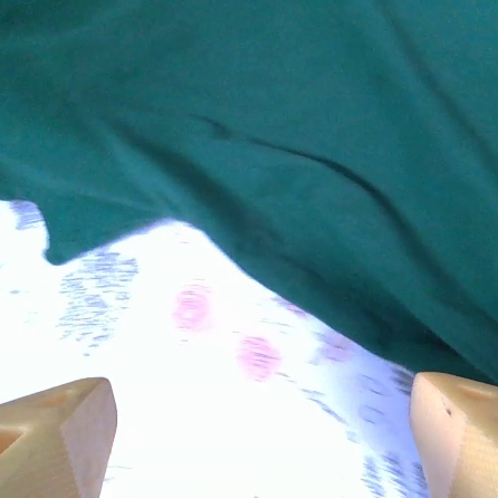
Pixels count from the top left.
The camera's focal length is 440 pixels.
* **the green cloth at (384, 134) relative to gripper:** 0.059m to the right, 0.026m up, 0.134m forward.
